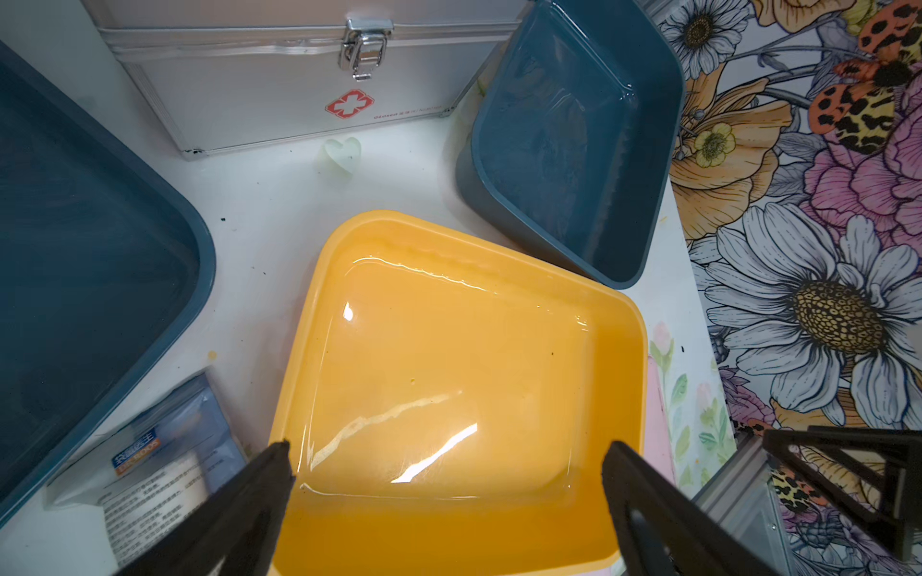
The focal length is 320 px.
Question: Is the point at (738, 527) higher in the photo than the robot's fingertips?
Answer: No.

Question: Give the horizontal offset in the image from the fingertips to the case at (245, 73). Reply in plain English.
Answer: Close to 12.1 cm left.

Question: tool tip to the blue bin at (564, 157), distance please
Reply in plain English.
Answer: It measures 42.5 cm.

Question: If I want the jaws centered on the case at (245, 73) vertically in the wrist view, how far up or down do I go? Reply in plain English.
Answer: The case at (245, 73) is 10.3 cm up.

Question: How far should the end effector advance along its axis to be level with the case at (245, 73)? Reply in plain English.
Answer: 16.0 cm.

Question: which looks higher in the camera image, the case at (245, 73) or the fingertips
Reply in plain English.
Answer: The case at (245, 73) is higher in the camera image.

